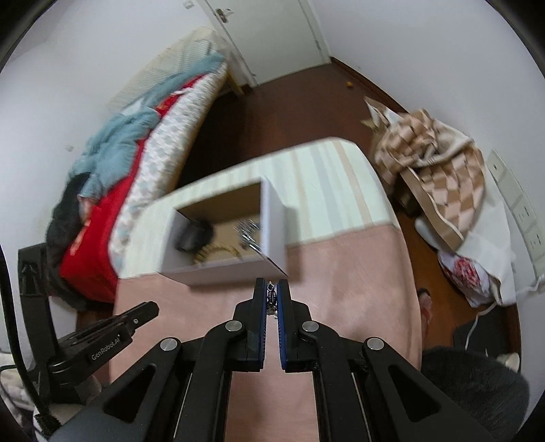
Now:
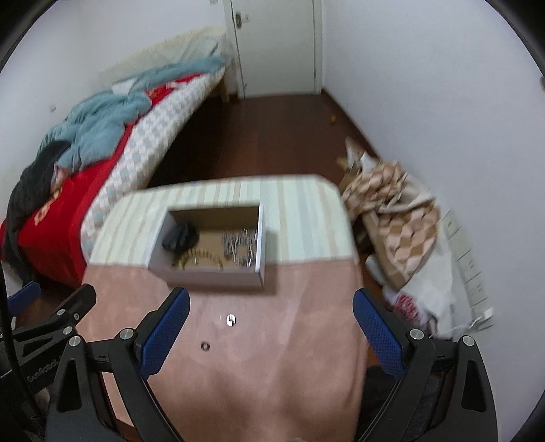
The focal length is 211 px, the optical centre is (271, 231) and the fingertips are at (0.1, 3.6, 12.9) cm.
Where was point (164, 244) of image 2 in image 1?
[176, 246]
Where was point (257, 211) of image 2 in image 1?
[260, 188]
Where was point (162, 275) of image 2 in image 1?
[178, 278]
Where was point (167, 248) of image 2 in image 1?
[180, 249]
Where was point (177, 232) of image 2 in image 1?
[191, 230]
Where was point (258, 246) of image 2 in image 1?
[265, 227]
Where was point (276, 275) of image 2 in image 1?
[300, 258]
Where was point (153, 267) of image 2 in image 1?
[167, 271]
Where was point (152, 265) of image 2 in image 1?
[166, 270]
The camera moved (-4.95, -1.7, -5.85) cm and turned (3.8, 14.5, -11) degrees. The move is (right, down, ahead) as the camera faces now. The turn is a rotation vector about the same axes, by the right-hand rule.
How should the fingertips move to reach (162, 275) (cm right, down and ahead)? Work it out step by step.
Same point in image 1: (178, 278)
Lens distortion: significant, but it mostly cancels in the depth
Corrected for the turn = (178, 278) rotated by (-3.8, -14.5, 11) degrees = (92, 274)
Parallax in x = 92 − 162 = -70 px
Pixels from centre = 92 − 271 = -179 px
Depth = (focal length × move right − pixels from centre × move ahead) / parallax = (211 × (-4.95) − (-179) × (-5.85)) / (-70) = (-1044.45 − 1047.15) / (-70) = -2091.6 / (-70) = 29.9 cm
Right of the camera ≈ -17.3 cm
Down from the camera ≈ 7.2 cm
From the fingertips = (right, down, depth) − fingertips = (-17.3, 7.2, 29.9) − (0.1, 3.6, 12.9) = (-17.4, 3.6, 17.0) cm
If I closed now, would that point be between the fingertips? no
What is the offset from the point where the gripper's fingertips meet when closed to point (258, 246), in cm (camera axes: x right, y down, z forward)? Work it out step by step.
Same point in image 1: (265, 227)
Lens distortion: small
Corrected for the turn = (265, 227) rotated by (-3.8, -14.5, 11) degrees = (210, 235)
Parallax in x = 210 − 258 = -48 px
Pixels from centre = 210 − 271 = -61 px
Depth = (focal length × move right − pixels from centre × move ahead) / parallax = (211 × (-4.95) − (-61) × (-5.85)) / (-48) = (-1044.45 − 356.85) / (-48) = -1401.3 / (-48) = 29.2 cm
Right of the camera = (x − centre x) × depth / focal length = (258 − 271) × 29.2 / 211 = -1.8 cm
Down from the camera = (y − centre y) × depth / focal length = (246 − 231) × 29.2 / 211 = 2.1 cm
From the fingertips = (right, down, depth) − fingertips = (-1.8, 2.1, 29.2) − (0.1, 3.6, 12.9) = (-1.9, -1.5, 16.3) cm
If I closed now, would that point be between the fingertips? no
